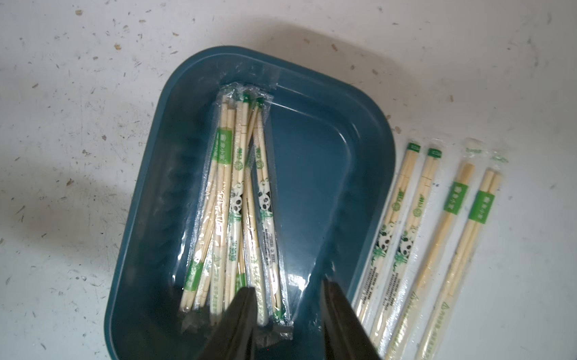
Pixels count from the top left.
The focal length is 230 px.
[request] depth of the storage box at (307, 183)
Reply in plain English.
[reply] Looks like 22.1 cm.
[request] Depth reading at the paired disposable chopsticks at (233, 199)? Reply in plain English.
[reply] The depth is 20.9 cm.
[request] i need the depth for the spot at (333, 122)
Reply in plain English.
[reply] Depth: 20.4 cm.
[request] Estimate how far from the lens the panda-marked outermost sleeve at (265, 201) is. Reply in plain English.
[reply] Roughly 21.6 cm.
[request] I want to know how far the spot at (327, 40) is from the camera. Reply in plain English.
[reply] 20.5 cm, roughly.
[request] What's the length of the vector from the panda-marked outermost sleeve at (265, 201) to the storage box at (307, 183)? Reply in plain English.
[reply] It's about 4.3 cm.
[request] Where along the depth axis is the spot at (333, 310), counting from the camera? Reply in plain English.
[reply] Roughly 8.3 cm.
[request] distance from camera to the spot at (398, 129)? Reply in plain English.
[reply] Close to 21.5 cm.
